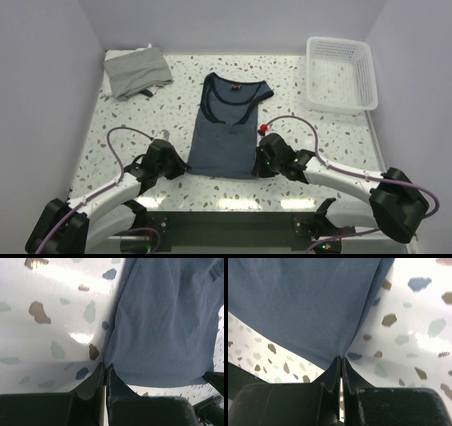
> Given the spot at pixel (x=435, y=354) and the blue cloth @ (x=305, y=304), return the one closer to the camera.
the spot at pixel (x=435, y=354)
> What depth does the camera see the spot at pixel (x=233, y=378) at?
29.7 cm
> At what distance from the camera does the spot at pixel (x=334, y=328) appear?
16.2 cm
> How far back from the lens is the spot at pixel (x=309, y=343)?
18.5 cm
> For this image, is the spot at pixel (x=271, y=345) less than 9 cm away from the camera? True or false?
false
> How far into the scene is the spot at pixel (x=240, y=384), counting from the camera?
29.5 cm
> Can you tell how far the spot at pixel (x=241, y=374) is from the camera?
28.2 cm
